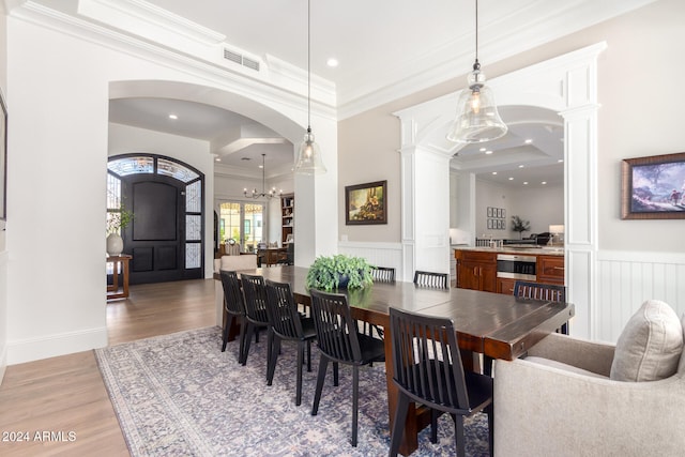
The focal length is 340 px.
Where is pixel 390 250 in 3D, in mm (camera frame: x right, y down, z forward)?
(718, 339, 5059)

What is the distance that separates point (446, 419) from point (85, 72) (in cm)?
446

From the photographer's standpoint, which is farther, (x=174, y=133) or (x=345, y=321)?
(x=174, y=133)

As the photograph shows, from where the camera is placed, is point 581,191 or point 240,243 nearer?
point 581,191

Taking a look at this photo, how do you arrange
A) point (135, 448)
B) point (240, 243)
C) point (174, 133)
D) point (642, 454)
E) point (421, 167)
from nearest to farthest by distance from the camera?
point (642, 454) → point (135, 448) → point (421, 167) → point (174, 133) → point (240, 243)

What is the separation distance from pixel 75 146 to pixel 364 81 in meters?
3.73

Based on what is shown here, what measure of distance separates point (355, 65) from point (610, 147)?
3197 millimetres

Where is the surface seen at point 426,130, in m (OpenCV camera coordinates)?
(1.12, -1.31, 4.47)

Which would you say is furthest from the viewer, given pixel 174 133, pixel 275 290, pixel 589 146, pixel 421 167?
pixel 174 133

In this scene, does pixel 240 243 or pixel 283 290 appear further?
pixel 240 243

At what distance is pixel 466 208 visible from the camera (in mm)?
9289

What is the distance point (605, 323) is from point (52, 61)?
5.78m

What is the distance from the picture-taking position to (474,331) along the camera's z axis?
1561 millimetres

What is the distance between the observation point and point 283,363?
3.03 metres

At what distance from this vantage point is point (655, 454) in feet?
3.78

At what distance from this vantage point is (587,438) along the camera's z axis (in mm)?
1263

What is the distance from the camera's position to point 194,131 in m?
7.28

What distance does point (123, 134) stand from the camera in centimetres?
688

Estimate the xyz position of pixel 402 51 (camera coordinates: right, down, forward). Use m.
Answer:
(0.78, -2.27, 4.32)

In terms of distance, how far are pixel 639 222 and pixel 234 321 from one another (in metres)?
3.96

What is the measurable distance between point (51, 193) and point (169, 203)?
4522 mm

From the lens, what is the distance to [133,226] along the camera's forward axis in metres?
7.14

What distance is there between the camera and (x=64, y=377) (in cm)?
275
